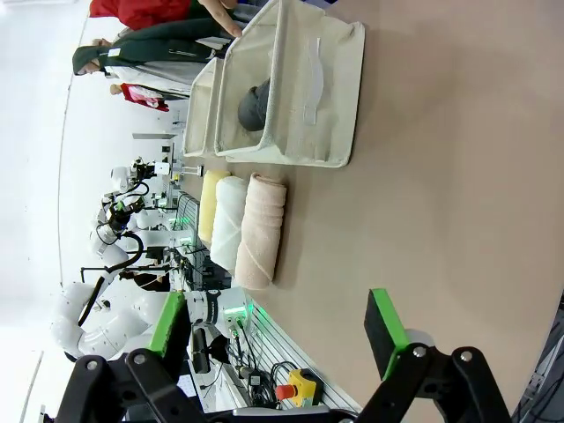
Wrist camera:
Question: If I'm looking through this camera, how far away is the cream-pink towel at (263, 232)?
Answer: 22.2 inches

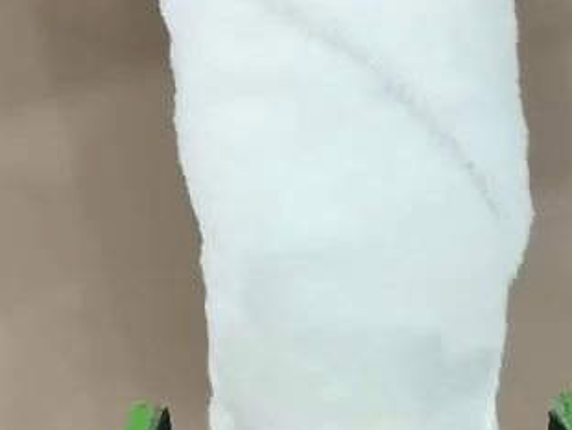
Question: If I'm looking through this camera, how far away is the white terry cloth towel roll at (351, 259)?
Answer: 5.2 inches

